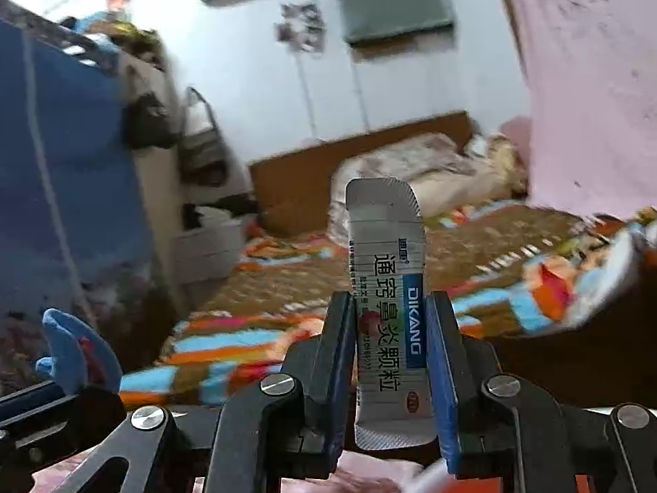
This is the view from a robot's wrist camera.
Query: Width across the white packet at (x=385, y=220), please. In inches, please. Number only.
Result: 0.7
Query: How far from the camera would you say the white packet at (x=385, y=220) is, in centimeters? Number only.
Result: 12.1
